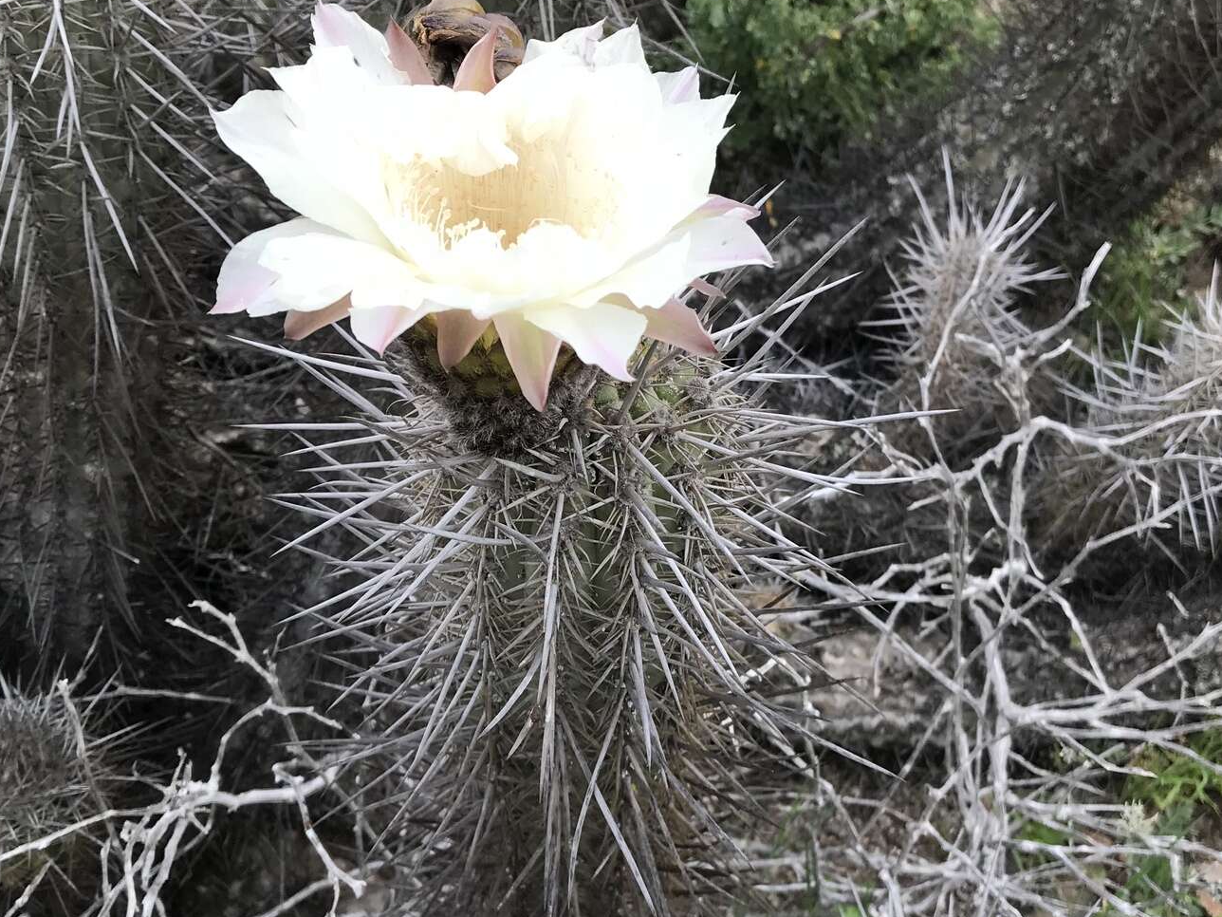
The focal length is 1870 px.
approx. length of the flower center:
4.9 cm
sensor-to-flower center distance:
41.1 cm
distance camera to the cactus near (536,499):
44.0 cm
